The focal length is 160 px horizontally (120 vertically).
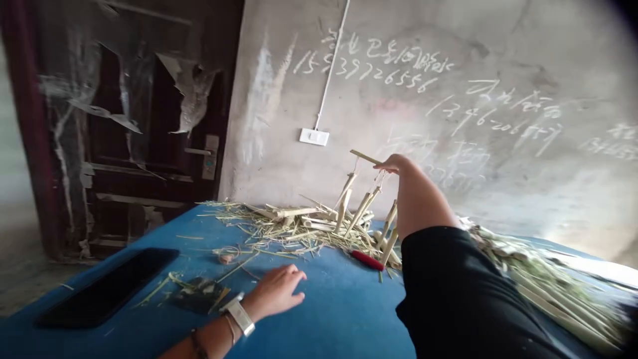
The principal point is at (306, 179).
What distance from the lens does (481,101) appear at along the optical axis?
68.2cm

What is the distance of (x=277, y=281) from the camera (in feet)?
0.913

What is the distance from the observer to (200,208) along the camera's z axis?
0.626 meters

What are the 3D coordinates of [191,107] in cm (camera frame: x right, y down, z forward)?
(-50.1, -41.7, 68.2)

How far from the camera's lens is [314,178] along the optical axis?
2.482 feet

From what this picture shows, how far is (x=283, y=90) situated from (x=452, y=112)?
750 millimetres

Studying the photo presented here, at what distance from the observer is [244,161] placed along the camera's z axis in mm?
699

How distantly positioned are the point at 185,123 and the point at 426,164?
1.143 m

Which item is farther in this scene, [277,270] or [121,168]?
[121,168]

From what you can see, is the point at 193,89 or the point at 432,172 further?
the point at 432,172

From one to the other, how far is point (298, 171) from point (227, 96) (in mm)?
622

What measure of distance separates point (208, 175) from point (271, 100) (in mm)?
637

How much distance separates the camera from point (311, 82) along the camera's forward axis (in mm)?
615

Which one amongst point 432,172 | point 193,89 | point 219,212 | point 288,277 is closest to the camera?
point 288,277

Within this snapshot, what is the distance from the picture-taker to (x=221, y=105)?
30.74 inches

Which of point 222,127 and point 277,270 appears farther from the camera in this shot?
point 222,127

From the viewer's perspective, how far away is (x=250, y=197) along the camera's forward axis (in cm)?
76.4

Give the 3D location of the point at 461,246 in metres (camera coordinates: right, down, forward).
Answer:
(0.155, 0.089, 0.155)

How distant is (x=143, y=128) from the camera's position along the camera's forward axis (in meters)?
0.786

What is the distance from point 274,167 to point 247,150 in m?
0.147

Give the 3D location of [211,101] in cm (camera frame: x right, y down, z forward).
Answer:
(-46.1, -50.5, 75.9)

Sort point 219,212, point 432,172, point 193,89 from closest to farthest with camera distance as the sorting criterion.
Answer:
point 219,212 < point 193,89 < point 432,172

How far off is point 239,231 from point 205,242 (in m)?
0.096
